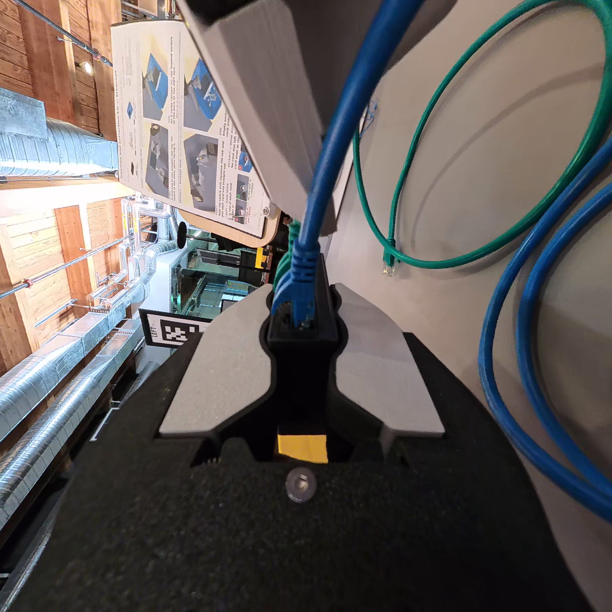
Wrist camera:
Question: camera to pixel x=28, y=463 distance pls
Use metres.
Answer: 2.658 m

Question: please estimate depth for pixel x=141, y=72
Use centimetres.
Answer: 47.3 cm

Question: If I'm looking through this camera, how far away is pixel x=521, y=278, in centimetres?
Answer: 14.1 cm

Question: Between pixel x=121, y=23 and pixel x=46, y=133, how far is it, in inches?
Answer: 99.5 in

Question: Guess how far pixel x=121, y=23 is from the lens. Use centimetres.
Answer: 47.9 cm

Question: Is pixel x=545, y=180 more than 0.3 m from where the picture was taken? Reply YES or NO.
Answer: NO

